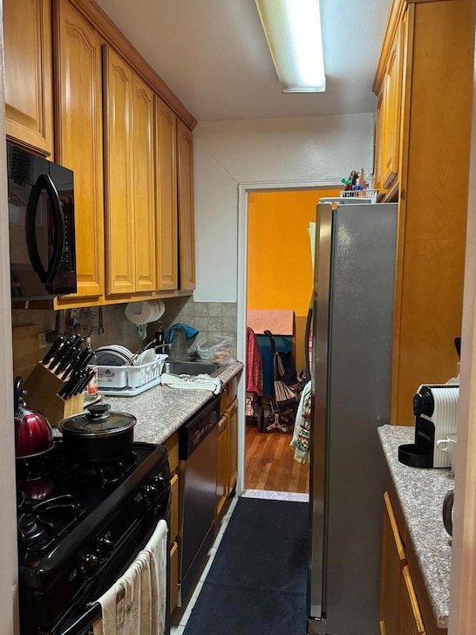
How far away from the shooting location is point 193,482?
221cm

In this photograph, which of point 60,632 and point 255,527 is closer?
point 60,632

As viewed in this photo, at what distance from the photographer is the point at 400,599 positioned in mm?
1366

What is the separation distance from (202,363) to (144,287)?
846mm

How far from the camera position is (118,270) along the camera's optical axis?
7.15ft

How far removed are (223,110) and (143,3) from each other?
4.22ft

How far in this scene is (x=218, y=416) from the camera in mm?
2692

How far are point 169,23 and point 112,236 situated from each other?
3.01 ft

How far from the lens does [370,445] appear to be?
1.98 m

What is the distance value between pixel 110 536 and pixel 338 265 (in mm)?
1314

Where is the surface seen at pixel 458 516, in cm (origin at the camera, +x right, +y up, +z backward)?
(28, -25, -61)

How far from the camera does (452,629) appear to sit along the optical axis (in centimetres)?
62

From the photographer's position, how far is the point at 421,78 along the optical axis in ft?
5.93

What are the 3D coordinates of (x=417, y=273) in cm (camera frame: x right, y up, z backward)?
(69, 17, -186)

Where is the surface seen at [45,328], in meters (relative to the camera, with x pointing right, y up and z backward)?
(-0.87, -0.05, -2.16)

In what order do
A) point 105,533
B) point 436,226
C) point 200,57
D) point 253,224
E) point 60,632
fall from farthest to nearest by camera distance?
point 253,224 > point 200,57 > point 436,226 > point 105,533 > point 60,632

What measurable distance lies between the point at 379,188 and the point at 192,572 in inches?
86.0

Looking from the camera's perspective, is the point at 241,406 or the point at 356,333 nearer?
the point at 356,333

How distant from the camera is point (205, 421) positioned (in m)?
2.36

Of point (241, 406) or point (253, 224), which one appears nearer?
point (241, 406)

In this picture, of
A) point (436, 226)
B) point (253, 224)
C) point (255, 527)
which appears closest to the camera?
point (436, 226)

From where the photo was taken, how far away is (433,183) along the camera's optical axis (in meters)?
1.83

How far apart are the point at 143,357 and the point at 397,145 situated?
161 cm
